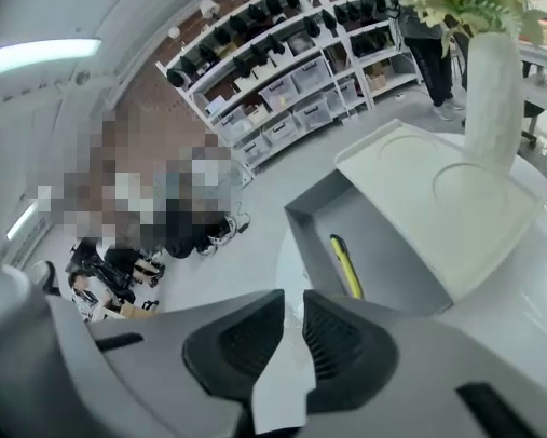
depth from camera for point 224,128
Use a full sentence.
The distance between the lens and point 224,128 is 184 cm.
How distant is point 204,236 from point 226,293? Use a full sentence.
Measured point to point, point 226,293 and point 204,236 are 73 cm apart.
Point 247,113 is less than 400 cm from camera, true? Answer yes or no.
Yes.
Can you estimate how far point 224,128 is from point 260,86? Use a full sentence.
Going straight from point 260,86 to point 224,128 covers 77 cm.
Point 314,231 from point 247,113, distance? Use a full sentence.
The Euclidean distance from point 314,231 to point 247,113 measures 205 cm.
